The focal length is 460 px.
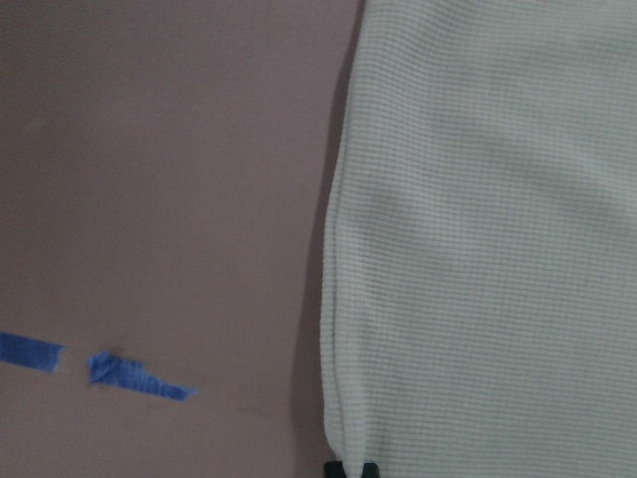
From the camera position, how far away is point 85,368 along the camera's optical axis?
0.530 feet

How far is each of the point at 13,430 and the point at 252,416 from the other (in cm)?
8.4

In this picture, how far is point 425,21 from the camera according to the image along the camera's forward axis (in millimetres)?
161

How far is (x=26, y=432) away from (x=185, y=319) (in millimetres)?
69

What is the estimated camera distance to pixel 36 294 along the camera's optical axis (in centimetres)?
16.1

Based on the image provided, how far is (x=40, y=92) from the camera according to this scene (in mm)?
161

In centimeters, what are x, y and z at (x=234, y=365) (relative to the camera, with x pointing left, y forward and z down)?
(3.0, 16.3, 4.4)

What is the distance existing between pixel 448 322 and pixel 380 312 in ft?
0.082

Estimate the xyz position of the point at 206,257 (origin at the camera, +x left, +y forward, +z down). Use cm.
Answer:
(3.9, 16.2, 0.5)

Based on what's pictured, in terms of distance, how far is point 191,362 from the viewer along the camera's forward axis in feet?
0.532

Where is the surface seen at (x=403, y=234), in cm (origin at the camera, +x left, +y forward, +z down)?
(-3.0, 16.5, -0.3)

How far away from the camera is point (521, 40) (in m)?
0.162

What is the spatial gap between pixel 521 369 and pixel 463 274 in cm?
4.1

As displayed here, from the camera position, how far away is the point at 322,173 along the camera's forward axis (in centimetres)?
16.3

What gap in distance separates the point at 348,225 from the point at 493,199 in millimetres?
53

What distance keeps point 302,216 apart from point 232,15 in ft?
0.243

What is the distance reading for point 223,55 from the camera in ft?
0.530

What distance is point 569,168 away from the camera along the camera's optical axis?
16.4cm
